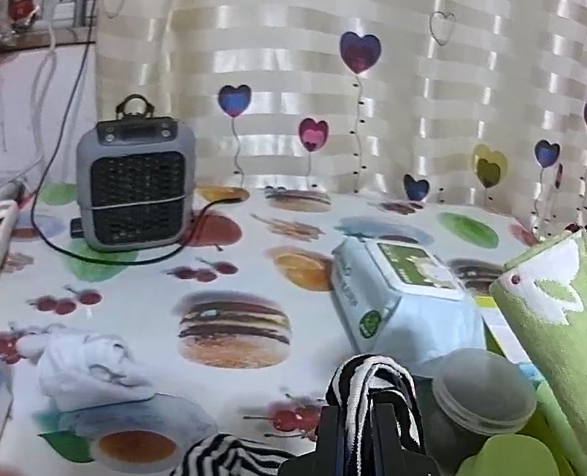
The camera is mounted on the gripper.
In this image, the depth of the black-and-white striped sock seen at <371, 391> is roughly 5in.
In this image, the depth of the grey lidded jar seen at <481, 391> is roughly 10in.
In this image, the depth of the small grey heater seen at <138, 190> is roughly 16in.
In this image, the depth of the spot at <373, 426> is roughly 4in.
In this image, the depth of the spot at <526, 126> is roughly 25in.
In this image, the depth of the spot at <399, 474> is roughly 3in.
